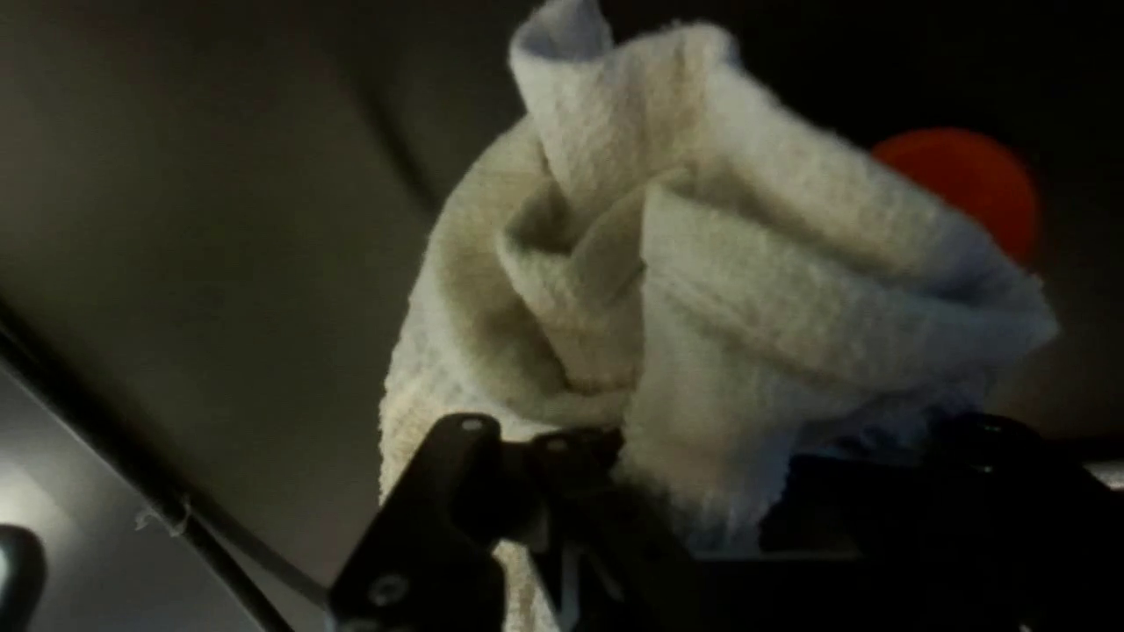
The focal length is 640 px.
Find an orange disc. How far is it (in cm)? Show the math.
Location: (975, 189)
Opposite edges: (910, 130), (1039, 225)
Apparent size = √((1039 − 910)² + (225 − 130)²) = 160 px
Physical size ≈ 3.0 cm
Distance = focal length × physical size / apparent size = 640 × 3.0 / 160 = 12.0 cm
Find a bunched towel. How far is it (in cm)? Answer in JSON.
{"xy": [764, 299], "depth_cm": 11.1}
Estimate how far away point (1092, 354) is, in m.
0.139
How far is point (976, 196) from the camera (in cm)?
12.3
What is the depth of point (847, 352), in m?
0.110
